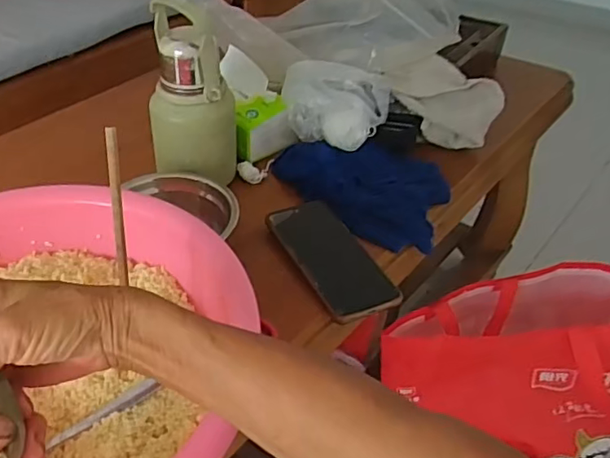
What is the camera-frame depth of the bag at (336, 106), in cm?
74.2
